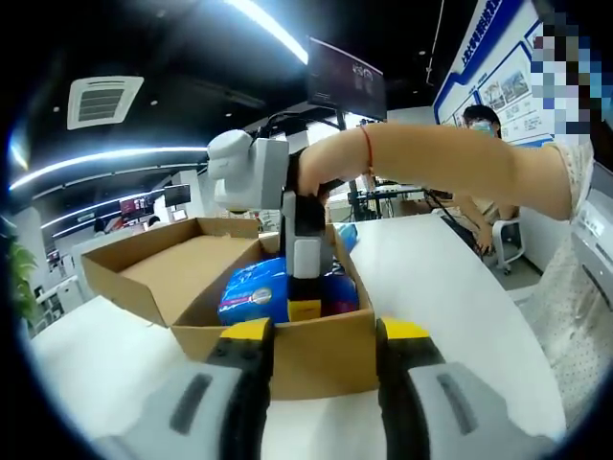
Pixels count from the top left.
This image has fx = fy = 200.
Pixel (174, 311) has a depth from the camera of 5.2 in.
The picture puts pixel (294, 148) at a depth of 174.3 in.
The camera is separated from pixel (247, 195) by 6.2 in.
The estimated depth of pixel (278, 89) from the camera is 107.2 in.
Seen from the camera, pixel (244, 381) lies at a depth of 2.2 in.
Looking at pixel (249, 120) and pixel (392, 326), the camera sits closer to pixel (392, 326).
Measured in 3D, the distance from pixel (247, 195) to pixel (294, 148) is 186.1 in.
